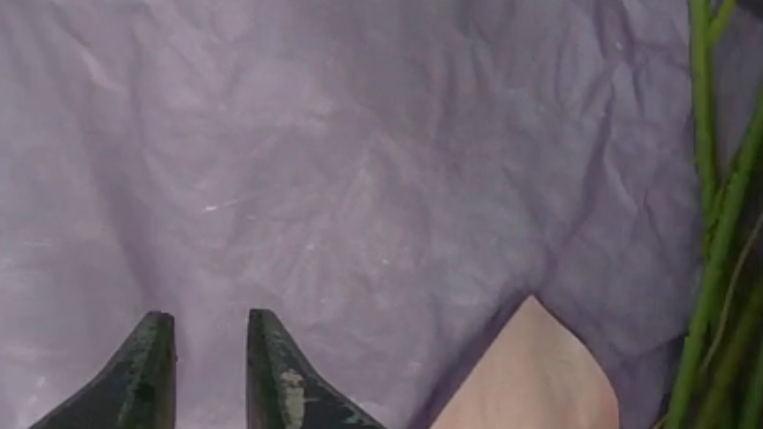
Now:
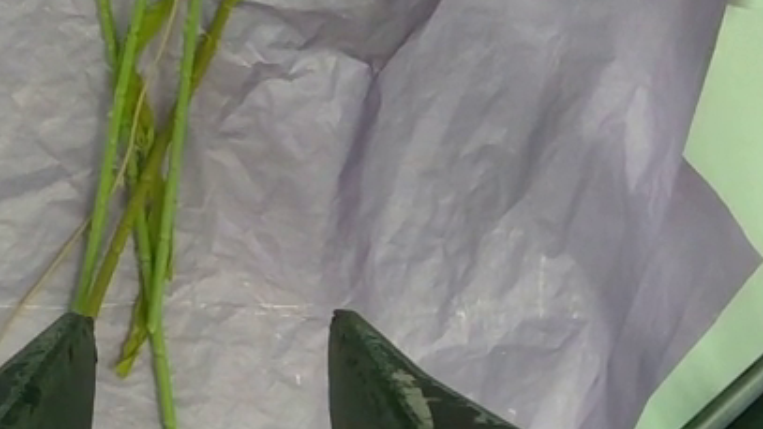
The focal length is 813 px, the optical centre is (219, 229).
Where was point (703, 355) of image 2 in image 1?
out of view
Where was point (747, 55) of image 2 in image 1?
out of view
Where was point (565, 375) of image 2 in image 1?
out of view
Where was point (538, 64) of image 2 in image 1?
out of view
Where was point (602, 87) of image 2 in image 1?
out of view
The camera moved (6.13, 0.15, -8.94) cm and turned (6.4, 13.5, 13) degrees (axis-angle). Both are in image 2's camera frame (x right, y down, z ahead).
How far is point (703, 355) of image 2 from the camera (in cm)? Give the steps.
Match in image 1: out of view, so can't triangulate
Depth by eye ≈ 42.2 cm
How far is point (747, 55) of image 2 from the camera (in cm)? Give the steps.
Match in image 1: out of view, so can't triangulate
Depth by eye ≈ 46.0 cm
